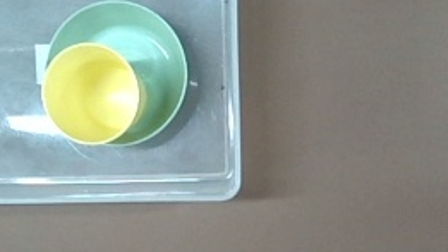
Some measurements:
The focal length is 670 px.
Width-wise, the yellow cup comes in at 0.075 metres.
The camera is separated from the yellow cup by 0.515 metres.
